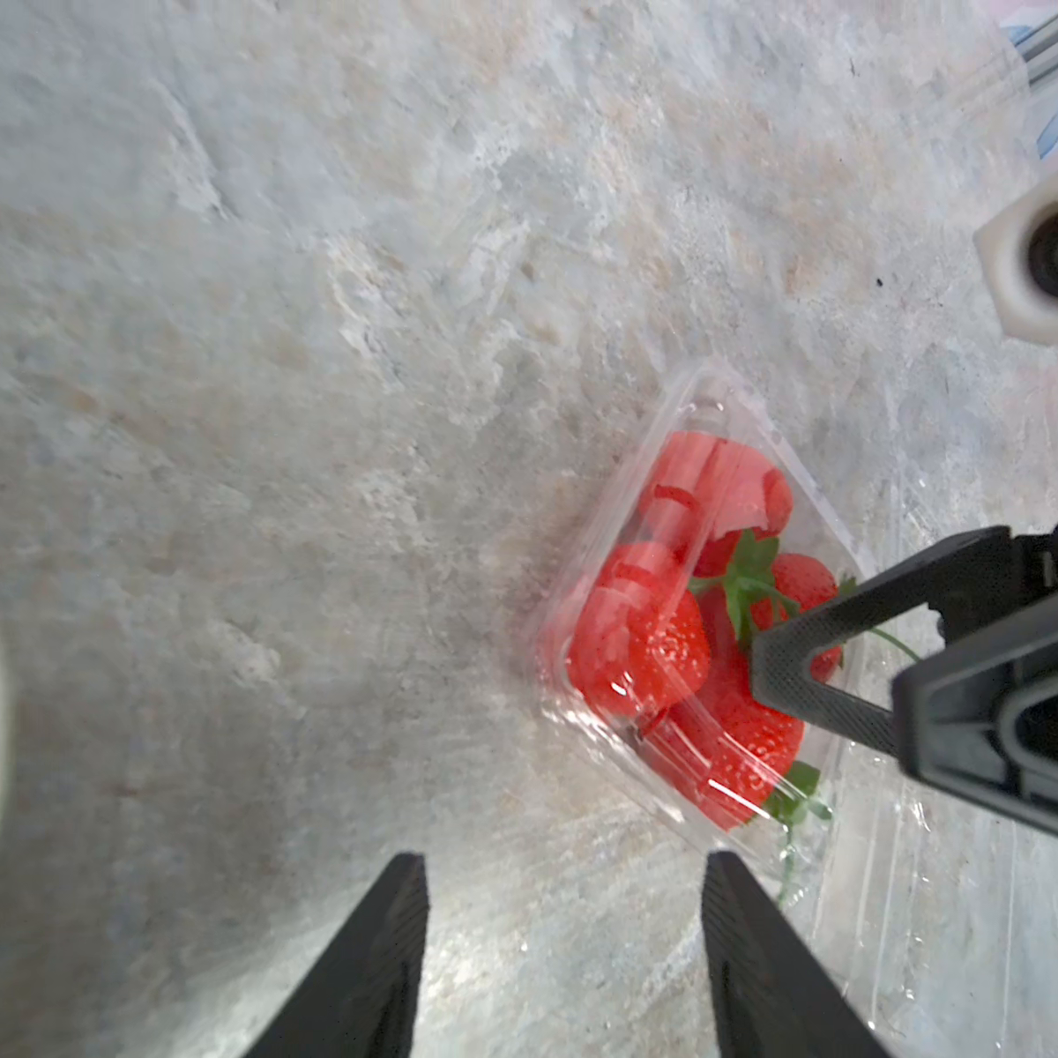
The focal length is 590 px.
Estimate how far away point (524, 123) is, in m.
0.17
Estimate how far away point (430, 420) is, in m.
0.14
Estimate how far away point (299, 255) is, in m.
0.13
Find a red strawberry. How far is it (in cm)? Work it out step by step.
Pixel: (637, 648)
Edges: (570, 647), (701, 616)
Apparent size = √((701 - 570)² + (647 - 616)²) = 135 px
True size ≈ 3.3 cm
Distance = focal length · true size / apparent size = 590 · 3.3 / 135 = 14.4 cm
